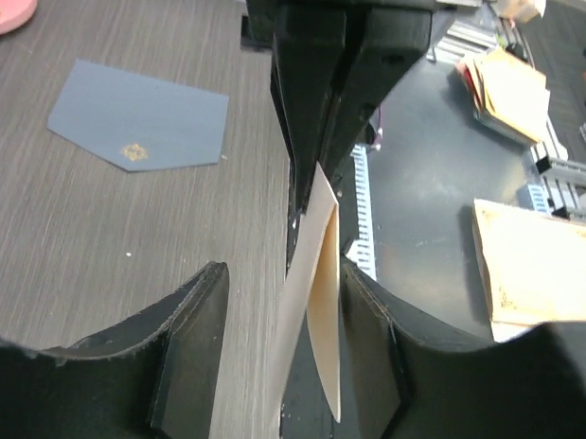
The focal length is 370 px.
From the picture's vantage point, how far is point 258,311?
0.445 metres

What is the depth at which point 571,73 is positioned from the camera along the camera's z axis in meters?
2.758

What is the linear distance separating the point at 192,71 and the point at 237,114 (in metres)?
0.101

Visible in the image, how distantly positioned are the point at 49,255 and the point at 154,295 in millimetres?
121

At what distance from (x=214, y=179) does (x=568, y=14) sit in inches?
159.56

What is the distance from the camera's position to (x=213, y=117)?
0.550 m

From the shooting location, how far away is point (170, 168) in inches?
19.40

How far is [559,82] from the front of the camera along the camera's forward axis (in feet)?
8.626

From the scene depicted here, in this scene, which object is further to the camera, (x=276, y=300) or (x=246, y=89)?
(x=246, y=89)

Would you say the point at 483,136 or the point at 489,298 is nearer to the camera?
the point at 489,298

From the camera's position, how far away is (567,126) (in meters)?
2.407

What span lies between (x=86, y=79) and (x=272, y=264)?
0.365m

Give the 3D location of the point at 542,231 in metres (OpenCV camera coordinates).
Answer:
(0.422, 0.020, 0.624)

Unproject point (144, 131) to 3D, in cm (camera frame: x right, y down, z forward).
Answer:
(-20.3, -12.1, 50.6)

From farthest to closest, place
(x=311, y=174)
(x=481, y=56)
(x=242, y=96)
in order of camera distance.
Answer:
(x=481, y=56) → (x=242, y=96) → (x=311, y=174)

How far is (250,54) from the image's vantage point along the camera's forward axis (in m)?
0.632

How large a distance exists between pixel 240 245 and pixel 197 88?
262mm

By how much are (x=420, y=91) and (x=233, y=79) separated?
37.0 cm

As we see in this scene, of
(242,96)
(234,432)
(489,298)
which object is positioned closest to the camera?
(234,432)

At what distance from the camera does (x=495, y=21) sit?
0.949m

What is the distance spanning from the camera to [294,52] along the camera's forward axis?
5.01 inches

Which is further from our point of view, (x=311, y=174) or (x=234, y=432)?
(x=234, y=432)

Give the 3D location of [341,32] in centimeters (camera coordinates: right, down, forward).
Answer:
(1.6, -6.1, 12.2)
